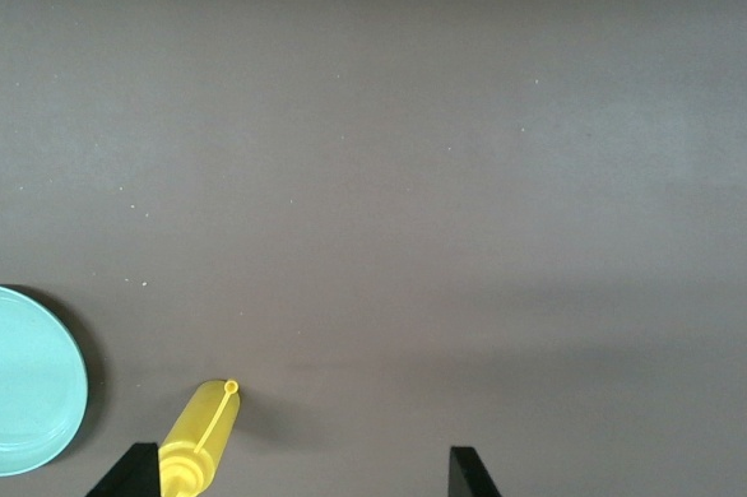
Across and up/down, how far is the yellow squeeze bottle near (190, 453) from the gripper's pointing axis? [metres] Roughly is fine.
To center the yellow squeeze bottle near (190, 453) on the tool axis, the gripper moves 0.10 metres left and 0.09 metres down.
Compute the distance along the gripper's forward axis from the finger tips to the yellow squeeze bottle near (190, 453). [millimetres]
193 millimetres or so.
